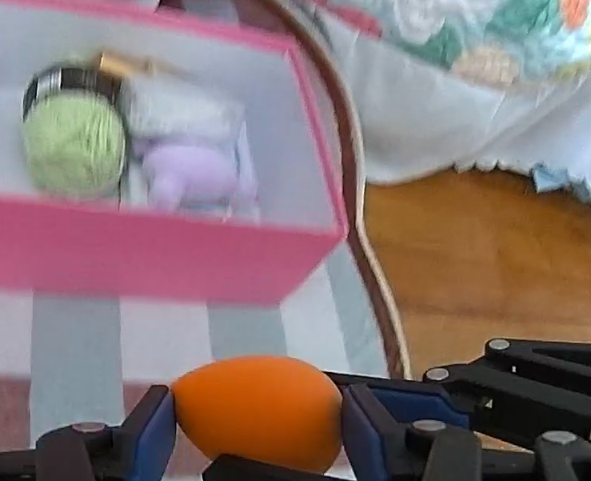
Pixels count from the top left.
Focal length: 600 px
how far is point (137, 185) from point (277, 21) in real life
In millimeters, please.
About 198 millimeters, straight-line.
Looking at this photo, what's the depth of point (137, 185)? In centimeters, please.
Roughly 45.0 centimeters.
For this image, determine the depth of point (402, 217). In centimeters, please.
Depth: 62.7 centimeters.
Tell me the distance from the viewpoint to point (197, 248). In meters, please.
Close to 0.376 meters.
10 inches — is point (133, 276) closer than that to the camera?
No
